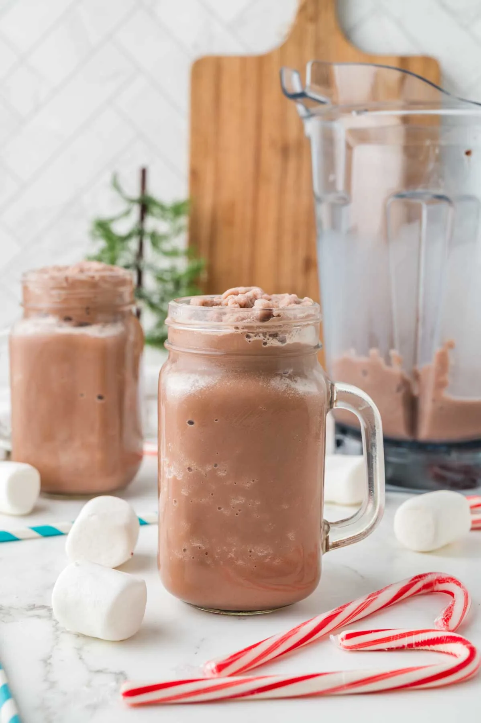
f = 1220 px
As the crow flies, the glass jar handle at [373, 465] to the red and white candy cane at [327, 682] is 11 centimeters.
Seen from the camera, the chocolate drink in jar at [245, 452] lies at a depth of 50 centimeters.
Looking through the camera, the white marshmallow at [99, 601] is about 49 centimeters away.
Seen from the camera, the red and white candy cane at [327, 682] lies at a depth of 46 centimeters.
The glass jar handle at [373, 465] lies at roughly 54 centimeters from the camera.
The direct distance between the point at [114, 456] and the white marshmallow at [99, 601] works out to 18 centimeters.
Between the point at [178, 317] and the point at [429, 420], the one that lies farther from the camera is the point at [429, 420].
